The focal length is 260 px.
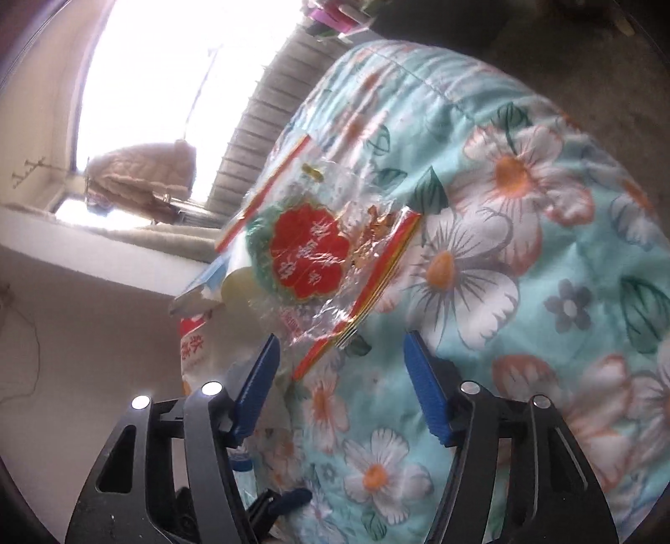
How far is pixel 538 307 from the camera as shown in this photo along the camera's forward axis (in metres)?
0.08

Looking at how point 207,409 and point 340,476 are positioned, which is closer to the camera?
point 207,409

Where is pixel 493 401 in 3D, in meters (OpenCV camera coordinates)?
(0.047, 0.038, 0.063)

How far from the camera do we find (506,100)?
0.10 m

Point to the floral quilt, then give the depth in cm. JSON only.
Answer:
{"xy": [524, 293], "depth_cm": 8.4}

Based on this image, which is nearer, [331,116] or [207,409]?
[207,409]

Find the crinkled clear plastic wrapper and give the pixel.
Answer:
[323, 268]

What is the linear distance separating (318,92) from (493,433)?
446 mm

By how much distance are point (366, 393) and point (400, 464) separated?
5.1cm

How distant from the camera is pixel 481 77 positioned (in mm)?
116

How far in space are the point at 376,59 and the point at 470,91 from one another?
0.518 feet

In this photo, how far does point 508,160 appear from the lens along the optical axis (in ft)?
0.31

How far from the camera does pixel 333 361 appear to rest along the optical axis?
0.590 feet

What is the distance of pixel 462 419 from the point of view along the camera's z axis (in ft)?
0.21

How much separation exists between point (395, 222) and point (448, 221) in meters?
0.04

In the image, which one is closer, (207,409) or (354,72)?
(207,409)

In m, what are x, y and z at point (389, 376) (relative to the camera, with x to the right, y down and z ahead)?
(0.027, 0.056, 0.138)

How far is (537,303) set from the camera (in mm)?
79

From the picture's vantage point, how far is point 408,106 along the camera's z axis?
151 mm
